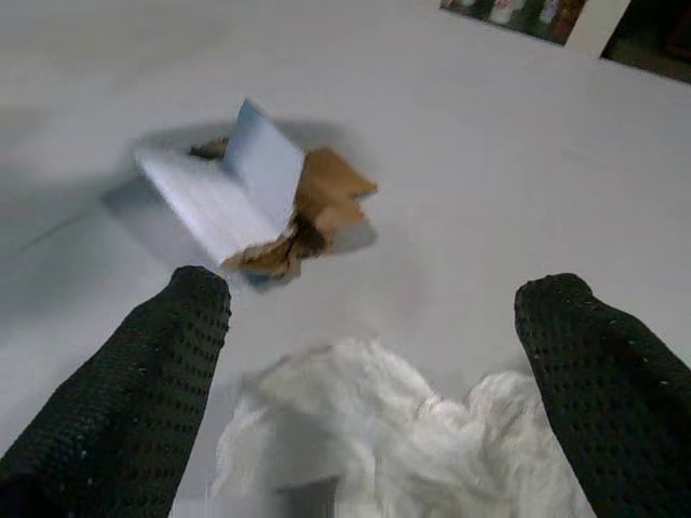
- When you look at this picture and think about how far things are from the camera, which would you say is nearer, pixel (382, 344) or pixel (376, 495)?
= pixel (376, 495)
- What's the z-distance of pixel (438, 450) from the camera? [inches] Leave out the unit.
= 5.7
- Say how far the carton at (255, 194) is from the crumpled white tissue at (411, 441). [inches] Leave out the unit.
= 4.8
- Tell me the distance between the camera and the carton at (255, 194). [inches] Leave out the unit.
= 7.8
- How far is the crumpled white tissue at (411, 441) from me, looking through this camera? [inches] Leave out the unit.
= 5.7
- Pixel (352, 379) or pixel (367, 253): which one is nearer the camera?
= pixel (352, 379)
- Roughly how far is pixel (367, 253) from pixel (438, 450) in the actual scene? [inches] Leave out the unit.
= 3.6
